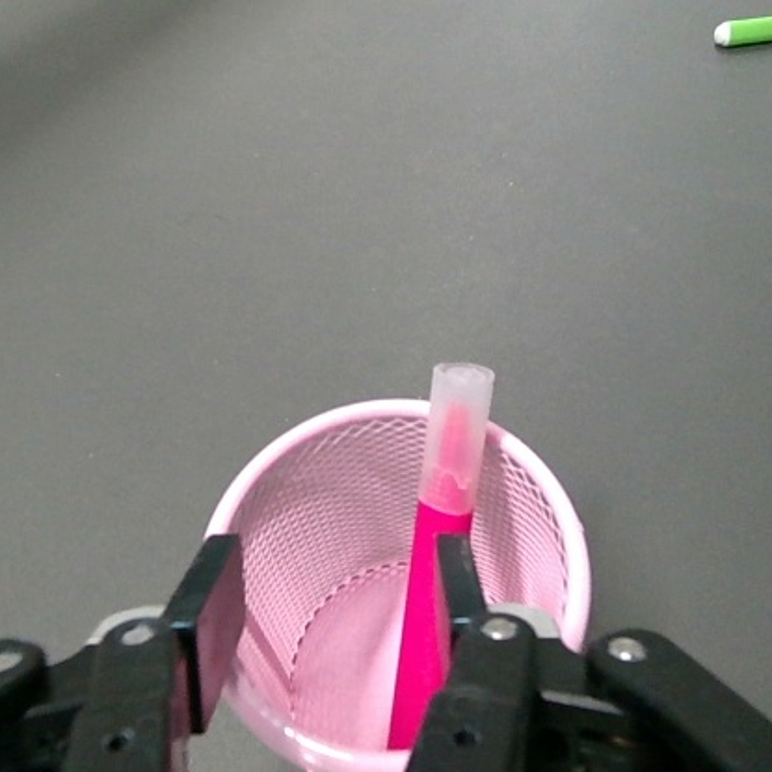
the pink marker distance along gripper axis: 2.8 cm
the pink marker in-plane gripper correction: right: 3.0 cm, up: 4.3 cm
